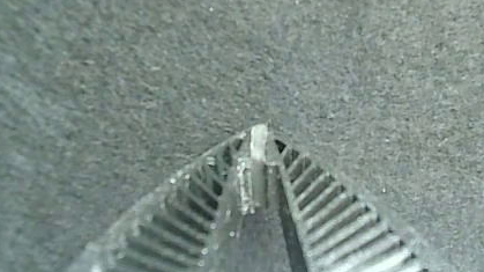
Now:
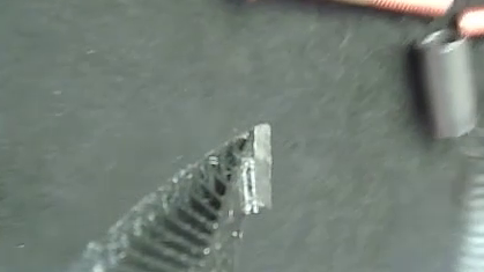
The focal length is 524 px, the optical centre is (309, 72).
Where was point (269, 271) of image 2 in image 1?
out of view
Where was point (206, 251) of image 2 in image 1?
on the gripper
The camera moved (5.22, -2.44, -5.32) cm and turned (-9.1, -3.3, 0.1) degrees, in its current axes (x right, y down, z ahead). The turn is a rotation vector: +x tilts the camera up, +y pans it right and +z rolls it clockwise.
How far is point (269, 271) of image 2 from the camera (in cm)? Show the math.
In image 1: out of view, so can't triangulate
Depth ≈ 19.4 cm
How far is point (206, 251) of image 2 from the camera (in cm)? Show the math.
In image 1: it moves with the camera, so can't triangulate
Depth ≈ 9.1 cm
